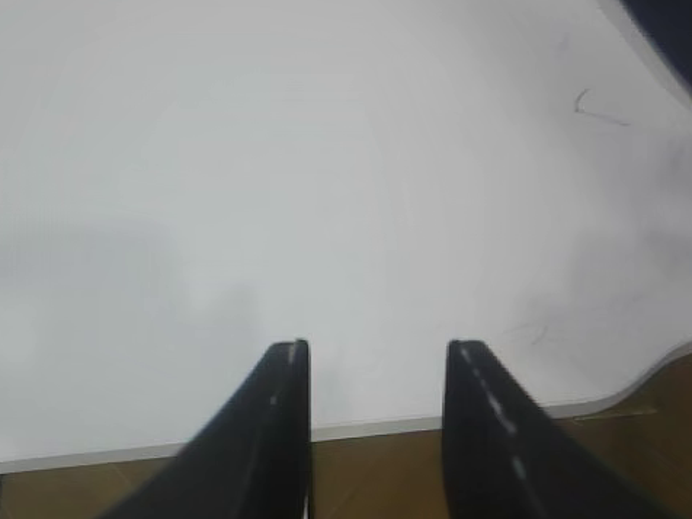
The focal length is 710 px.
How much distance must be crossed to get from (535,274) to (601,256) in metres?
0.030

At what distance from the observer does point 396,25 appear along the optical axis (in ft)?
1.359

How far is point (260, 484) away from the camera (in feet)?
0.264

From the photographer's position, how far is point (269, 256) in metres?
0.334

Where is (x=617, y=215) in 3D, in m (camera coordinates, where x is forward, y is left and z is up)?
(0.325, -0.124, 0.020)

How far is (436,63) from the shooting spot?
393 mm

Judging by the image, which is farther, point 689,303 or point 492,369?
point 689,303

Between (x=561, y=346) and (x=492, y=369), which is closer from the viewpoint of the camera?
(x=492, y=369)

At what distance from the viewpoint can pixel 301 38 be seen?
1.370 ft

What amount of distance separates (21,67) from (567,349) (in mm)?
349

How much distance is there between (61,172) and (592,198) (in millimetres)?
268

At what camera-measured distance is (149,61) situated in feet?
1.375

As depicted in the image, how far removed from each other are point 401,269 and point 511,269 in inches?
1.90

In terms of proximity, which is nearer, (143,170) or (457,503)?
(457,503)

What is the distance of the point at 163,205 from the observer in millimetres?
358

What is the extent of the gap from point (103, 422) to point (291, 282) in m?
0.095

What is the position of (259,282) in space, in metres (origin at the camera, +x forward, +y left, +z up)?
(0.327, 0.039, -0.010)

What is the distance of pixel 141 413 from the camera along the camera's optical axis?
0.299 metres

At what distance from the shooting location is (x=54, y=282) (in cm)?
33.9

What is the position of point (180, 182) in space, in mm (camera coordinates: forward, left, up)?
(365, 84, 39)

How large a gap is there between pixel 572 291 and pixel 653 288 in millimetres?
34
